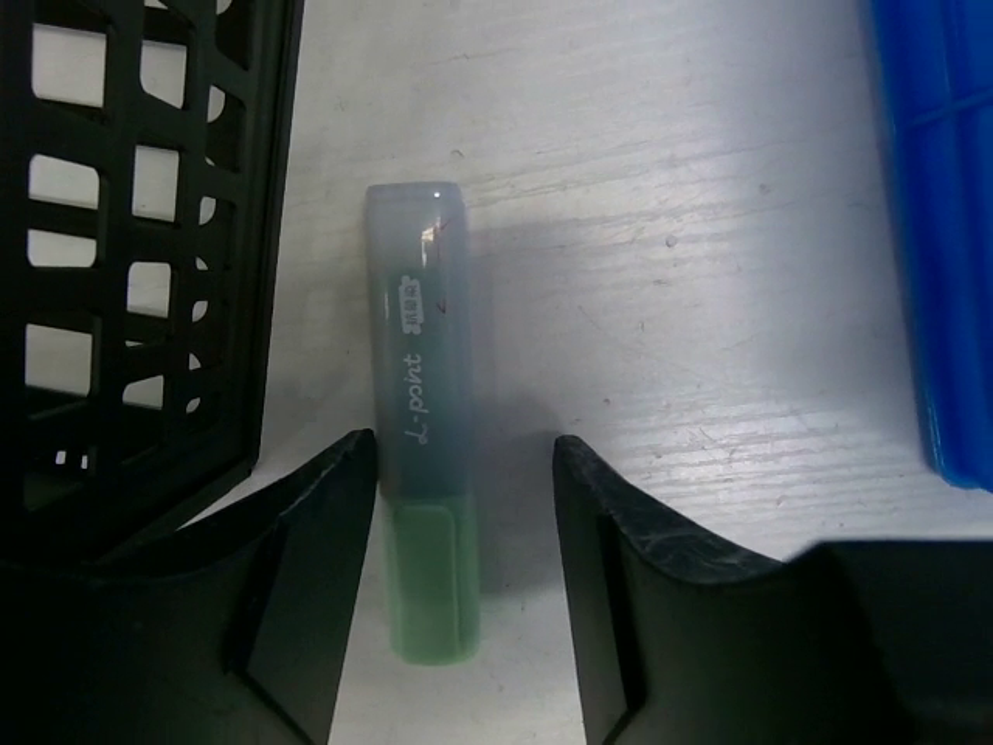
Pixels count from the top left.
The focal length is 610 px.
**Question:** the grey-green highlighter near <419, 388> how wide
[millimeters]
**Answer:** 22mm

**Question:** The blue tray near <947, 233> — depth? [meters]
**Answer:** 0.125m

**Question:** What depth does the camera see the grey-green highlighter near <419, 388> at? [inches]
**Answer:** 5.5in

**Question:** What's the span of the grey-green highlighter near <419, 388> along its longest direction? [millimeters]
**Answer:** 114mm

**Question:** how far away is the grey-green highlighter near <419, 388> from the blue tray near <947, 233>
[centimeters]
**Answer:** 11.7cm

